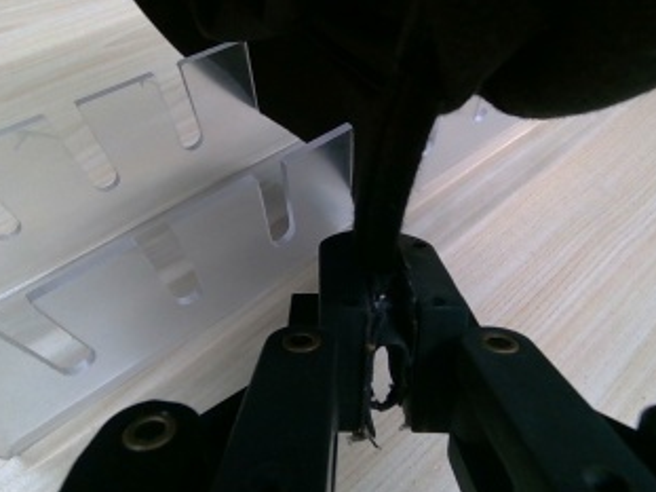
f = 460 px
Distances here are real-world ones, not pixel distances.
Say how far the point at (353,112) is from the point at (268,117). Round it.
approx 8 cm
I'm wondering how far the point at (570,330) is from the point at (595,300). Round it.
Estimated: 2 cm.
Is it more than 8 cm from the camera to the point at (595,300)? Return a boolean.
True
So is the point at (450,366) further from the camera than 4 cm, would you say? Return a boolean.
True
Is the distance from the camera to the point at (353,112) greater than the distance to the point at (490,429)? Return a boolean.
True
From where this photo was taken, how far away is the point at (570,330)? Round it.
It's about 19 cm away.
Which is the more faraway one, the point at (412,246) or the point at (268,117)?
The farther one is the point at (268,117).
